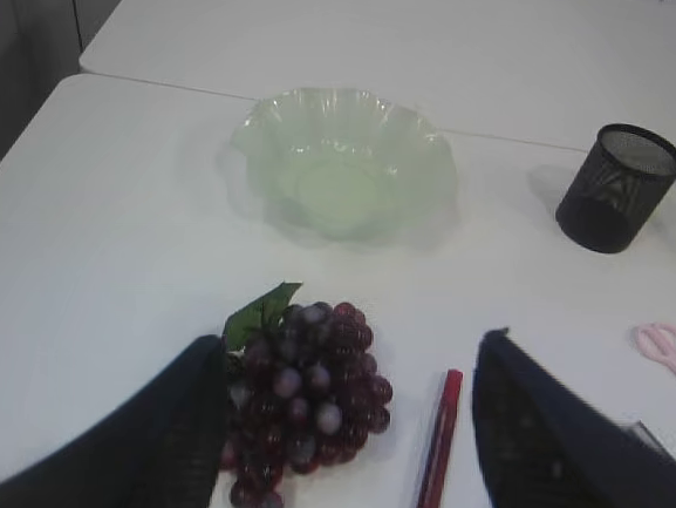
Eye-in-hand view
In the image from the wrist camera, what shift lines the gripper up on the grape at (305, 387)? Left: 26 mm, then down: 155 mm.
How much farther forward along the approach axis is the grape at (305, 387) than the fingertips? 200 mm.
